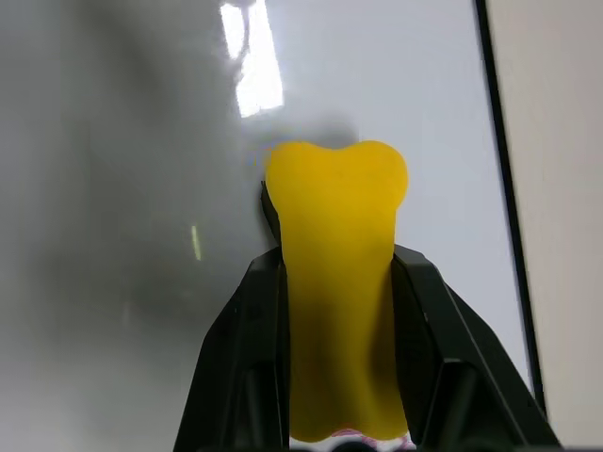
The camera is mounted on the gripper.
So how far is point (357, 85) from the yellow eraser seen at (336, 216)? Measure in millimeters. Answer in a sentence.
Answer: The distance is about 46 mm.
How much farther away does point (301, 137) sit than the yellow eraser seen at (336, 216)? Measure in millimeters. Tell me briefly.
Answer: By about 23 mm.
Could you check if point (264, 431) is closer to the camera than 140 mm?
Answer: Yes
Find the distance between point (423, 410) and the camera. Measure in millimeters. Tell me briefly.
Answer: About 69 mm.
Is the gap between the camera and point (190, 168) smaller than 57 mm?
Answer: No
